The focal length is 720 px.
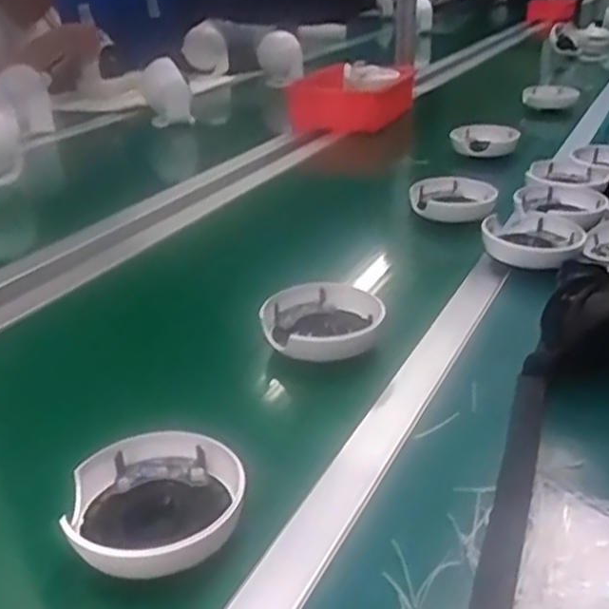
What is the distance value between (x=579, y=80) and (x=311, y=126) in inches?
54.50

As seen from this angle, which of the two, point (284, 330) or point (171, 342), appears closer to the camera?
point (284, 330)

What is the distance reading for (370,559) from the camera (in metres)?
0.46

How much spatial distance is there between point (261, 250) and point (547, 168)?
0.84 m

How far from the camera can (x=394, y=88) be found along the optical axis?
1.37 m

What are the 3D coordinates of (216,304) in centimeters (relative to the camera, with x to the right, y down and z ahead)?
(-22.5, 0.0, 184.1)

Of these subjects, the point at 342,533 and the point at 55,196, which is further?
the point at 55,196

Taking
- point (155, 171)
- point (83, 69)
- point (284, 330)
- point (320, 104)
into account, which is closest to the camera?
point (284, 330)

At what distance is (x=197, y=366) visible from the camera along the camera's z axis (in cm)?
190.3

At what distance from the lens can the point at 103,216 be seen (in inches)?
66.92

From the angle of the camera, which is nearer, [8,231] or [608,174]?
[608,174]

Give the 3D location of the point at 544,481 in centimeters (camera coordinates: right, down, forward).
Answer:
(17.6, 13.0, 52.1)

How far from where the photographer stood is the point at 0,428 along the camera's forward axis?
0.86 m

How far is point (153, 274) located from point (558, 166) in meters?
1.01

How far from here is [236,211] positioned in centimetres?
165.2

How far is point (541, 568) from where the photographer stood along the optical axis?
0.43 meters

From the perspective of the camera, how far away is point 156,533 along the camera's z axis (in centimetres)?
49.4

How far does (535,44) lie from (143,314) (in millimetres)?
1597

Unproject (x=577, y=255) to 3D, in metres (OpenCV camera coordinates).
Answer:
(0.306, -0.055, 0.802)

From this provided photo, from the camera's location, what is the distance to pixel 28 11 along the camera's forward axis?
1.81m

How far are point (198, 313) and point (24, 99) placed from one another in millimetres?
657

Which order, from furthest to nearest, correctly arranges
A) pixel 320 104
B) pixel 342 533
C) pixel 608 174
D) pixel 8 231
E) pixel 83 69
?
1. pixel 83 69
2. pixel 320 104
3. pixel 8 231
4. pixel 608 174
5. pixel 342 533

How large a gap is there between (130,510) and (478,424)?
277 mm
